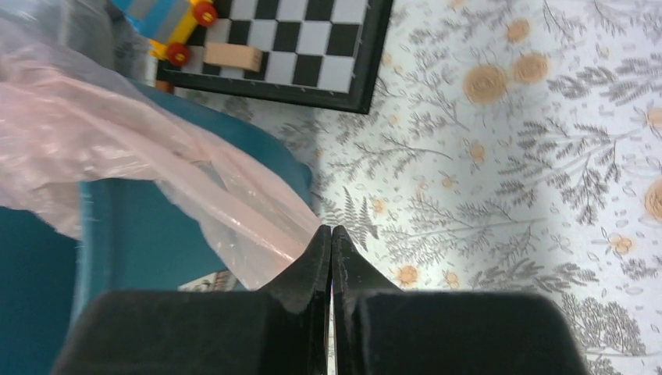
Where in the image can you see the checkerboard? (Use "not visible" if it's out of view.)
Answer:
(x=312, y=47)
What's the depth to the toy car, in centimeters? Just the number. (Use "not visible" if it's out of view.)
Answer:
40.1
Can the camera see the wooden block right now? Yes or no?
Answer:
yes
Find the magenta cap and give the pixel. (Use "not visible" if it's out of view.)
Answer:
not visible
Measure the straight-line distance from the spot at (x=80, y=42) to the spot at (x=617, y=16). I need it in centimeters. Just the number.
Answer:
58.2
